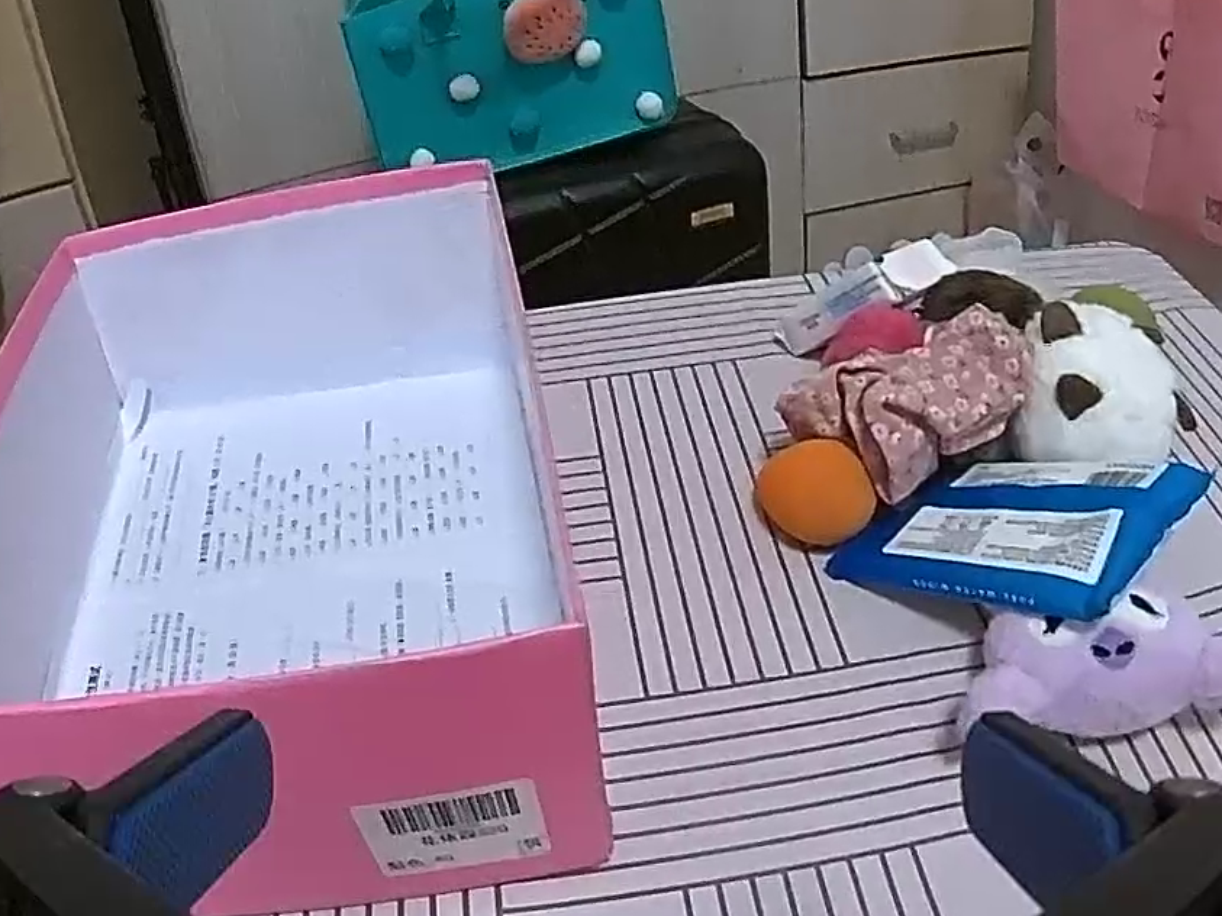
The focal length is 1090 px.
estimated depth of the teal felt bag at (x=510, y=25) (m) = 0.899
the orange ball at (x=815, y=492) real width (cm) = 4.4
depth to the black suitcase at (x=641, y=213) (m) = 1.020
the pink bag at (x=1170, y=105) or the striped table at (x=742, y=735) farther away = pink bag
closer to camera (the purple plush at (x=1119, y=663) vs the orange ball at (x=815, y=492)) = purple plush
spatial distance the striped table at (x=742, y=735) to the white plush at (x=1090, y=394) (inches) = 7.3
